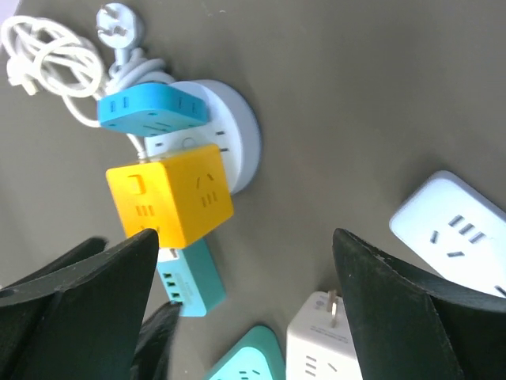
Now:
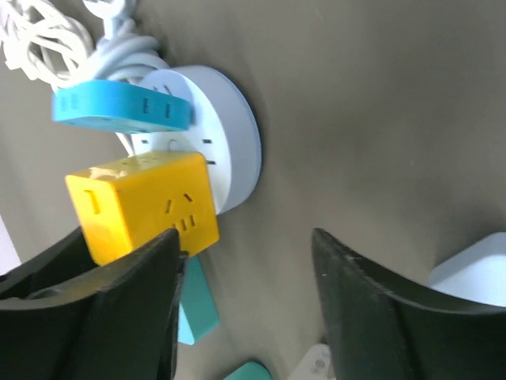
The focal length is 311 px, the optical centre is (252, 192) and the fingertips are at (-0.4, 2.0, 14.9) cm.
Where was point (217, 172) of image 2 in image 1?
[228, 158]
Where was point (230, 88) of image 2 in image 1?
[234, 93]
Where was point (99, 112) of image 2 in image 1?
[150, 107]
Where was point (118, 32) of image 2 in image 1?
[132, 57]
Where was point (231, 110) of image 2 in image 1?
[238, 108]
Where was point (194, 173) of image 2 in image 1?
[214, 158]
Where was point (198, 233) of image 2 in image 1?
[219, 207]
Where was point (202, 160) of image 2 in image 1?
[217, 148]
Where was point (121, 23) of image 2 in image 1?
[130, 51]
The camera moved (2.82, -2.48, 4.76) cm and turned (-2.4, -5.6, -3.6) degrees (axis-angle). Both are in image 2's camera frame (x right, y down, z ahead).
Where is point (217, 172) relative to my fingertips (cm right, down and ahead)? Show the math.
In image 1: (228, 158)
Lens distortion: small
Corrected for the turn = (228, 158) rotated by (2.4, 5.6, 3.6) degrees = (261, 144)
Parallax in x = 261 - 217 = 44 px
Pixels from centre = 261 - 252 = 9 px
Depth = (focal length * move right - pixels from centre * move ahead) / parallax = (311 * 2.82 - 9 * 4.76) / 44 = (877.02 - 42.84) / 44 = 834.18 / 44 = 19.0 cm
Right of the camera = (x - centre x) * depth / focal length = (217 - 252) * 19.0 / 311 = -2.1 cm
Down from the camera = (y - centre y) * depth / focal length = (172 - 192) * 19.0 / 311 = -1.2 cm
From the fingertips = (right, down, depth) - fingertips = (-2.1, -1.2, 19.0) - (-0.4, 2.0, 14.9) = (-1.7, -3.2, 4.1) cm
Would closing now pinch that exact spot? no
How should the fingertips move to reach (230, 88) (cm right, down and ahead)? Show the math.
In image 1: (234, 93)
Lens distortion: small
Corrected for the turn = (234, 93) rotated by (2.4, 5.6, 3.6) degrees = (271, 78)
Parallax in x = 271 - 230 = 41 px
Pixels from centre = 271 - 252 = 19 px
Depth = (focal length * move right - pixels from centre * move ahead) / parallax = (311 * 2.82 - 19 * 4.76) / 41 = (877.02 - 90.44) / 41 = 786.58 / 41 = 19.2 cm
Right of the camera = (x - centre x) * depth / focal length = (230 - 252) * 19.2 / 311 = -1.4 cm
Down from the camera = (y - centre y) * depth / focal length = (88 - 192) * 19.2 / 311 = -6.4 cm
From the fingertips = (right, down, depth) - fingertips = (-1.4, -6.4, 19.2) - (-0.4, 2.0, 14.9) = (-1.0, -8.4, 4.3) cm
Would closing now pinch that exact spot? no
